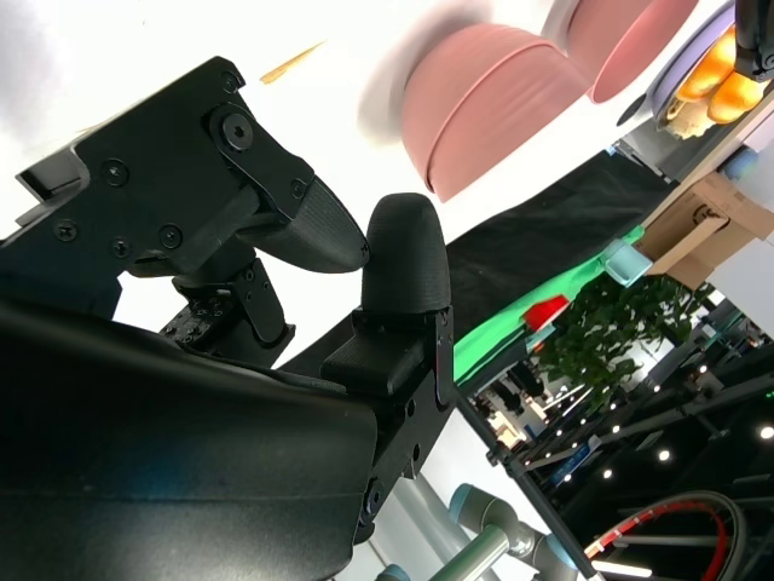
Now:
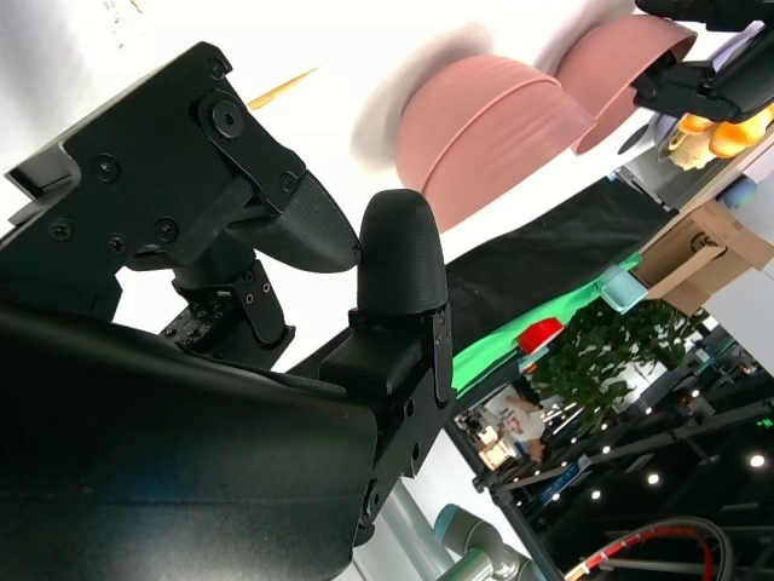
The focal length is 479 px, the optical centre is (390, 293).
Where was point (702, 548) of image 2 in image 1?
[715, 521]
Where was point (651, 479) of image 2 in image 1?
[662, 456]
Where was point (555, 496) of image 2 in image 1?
[567, 477]
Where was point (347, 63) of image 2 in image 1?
[352, 37]
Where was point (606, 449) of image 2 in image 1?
[616, 429]
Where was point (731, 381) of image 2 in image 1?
[738, 355]
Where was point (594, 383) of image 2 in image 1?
[601, 362]
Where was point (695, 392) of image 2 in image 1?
[703, 368]
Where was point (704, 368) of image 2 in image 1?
[711, 343]
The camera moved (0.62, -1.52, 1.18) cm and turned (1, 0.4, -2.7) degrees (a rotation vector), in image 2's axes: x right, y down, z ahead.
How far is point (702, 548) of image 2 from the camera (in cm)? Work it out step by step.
Same point in image 1: (715, 521)
Lens distortion: small
With the camera's turn undone = (715, 521) rotated by (-1, -0.4, 2.7) degrees = (702, 545)
Disparity in y = 545 - 548 = -3 px, too small to triangulate
Estimated depth ≈ 367.9 cm
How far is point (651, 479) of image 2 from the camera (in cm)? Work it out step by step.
Same point in image 1: (662, 456)
Lens distortion: small
With the camera's turn undone = (662, 456) rotated by (-1, -0.4, 2.7) degrees = (651, 477)
Disparity in y = 477 - 479 = -2 px, too small to triangulate
Estimated depth ≈ 469.1 cm
